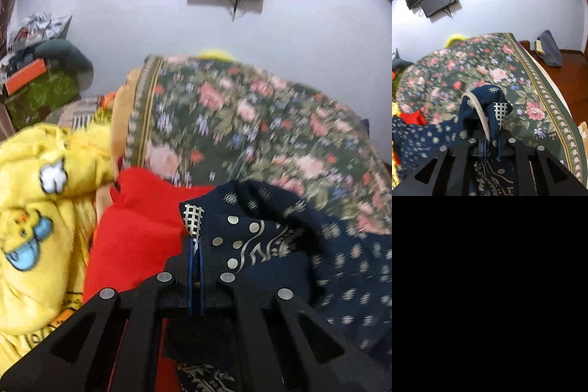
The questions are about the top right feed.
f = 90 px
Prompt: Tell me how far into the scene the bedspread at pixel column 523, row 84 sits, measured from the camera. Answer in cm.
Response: 25.7 cm.

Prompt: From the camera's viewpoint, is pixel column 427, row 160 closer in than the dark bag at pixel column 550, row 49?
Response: Yes.

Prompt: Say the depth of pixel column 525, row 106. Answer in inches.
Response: 8.5 in.

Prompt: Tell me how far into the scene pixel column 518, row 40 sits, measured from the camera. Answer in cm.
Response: 98.6 cm.

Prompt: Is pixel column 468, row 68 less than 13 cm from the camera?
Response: No.

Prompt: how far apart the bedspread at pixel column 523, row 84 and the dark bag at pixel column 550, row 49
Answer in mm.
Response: 972 mm.

